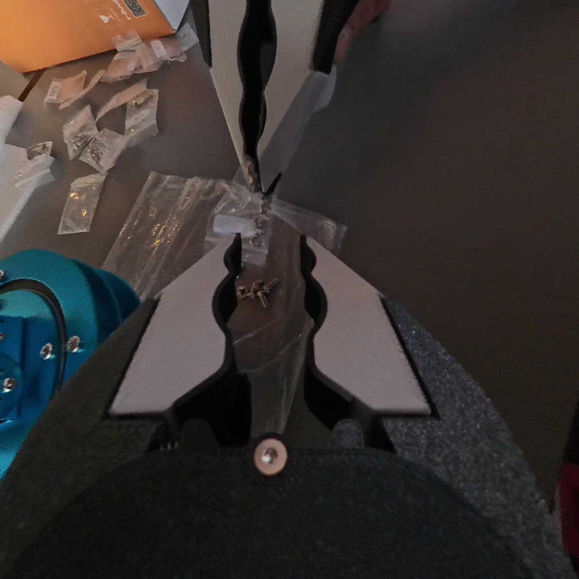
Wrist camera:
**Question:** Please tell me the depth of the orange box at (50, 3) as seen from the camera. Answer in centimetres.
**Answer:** About 26.1 cm.

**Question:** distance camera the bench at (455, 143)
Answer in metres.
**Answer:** About 0.164 m.

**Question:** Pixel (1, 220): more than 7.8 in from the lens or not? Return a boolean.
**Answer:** True

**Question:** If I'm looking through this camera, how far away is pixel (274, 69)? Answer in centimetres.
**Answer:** About 12.4 cm.

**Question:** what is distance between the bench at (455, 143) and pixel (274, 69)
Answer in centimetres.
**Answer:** About 10.9 cm.

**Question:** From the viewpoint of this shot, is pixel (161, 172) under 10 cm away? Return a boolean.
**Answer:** False

